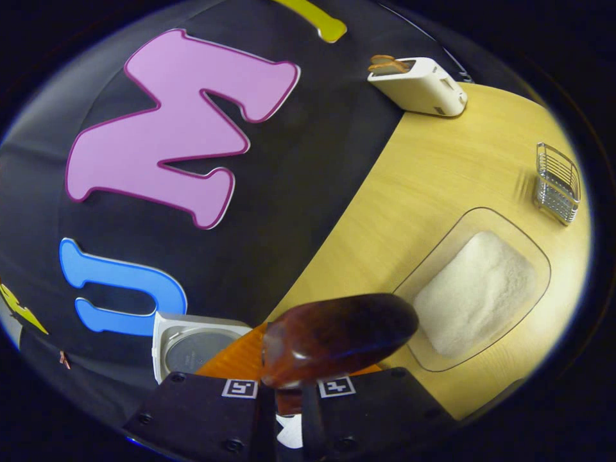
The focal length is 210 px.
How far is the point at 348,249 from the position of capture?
54.8 centimetres

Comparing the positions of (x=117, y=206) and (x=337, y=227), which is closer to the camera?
(x=117, y=206)

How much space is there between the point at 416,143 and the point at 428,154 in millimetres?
58

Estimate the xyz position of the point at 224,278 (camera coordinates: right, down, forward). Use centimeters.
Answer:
(-18.5, 12.3, 42.7)

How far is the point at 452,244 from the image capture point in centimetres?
26.3

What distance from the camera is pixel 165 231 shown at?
281 mm

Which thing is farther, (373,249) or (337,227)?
(337,227)

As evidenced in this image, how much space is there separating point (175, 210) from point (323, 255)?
1.454 ft

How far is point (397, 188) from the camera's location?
46.9 cm

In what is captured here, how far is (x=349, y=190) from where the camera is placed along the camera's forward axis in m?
0.533

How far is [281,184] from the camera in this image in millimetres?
384

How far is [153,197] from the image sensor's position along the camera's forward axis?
0.776 feet

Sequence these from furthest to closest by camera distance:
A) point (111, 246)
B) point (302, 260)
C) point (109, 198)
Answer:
point (302, 260), point (111, 246), point (109, 198)

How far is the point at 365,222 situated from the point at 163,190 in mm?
460

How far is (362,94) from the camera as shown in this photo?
380 mm

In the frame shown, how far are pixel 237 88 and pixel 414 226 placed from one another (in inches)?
17.39

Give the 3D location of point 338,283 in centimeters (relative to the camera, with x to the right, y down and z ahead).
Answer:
(8.5, 15.9, 53.3)
